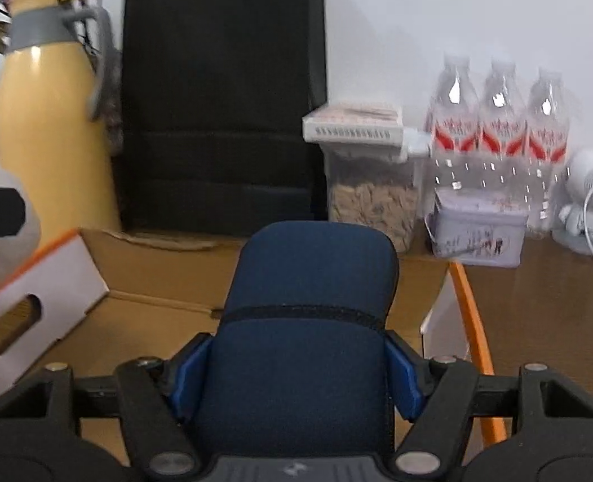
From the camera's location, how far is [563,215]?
48.7 centimetres

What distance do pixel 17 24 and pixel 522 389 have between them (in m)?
0.515

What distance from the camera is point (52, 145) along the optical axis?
37.7cm

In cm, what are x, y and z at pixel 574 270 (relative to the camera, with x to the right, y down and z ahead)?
(32.9, 3.5, 41.8)

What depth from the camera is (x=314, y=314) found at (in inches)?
4.67

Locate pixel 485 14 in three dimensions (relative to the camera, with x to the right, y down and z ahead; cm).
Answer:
(24.4, -29.2, 44.4)

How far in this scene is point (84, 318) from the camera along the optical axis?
0.337 m

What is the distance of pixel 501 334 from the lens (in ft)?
1.056

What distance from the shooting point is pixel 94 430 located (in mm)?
209

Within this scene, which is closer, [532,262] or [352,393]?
[352,393]

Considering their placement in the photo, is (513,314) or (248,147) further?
(248,147)

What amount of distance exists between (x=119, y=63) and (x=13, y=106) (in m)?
0.174

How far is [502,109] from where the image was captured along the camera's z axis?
0.460m

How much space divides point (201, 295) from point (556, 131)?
45.2 centimetres

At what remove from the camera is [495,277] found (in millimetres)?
413

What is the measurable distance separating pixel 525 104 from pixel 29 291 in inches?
22.93

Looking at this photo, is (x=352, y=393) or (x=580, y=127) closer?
(x=352, y=393)
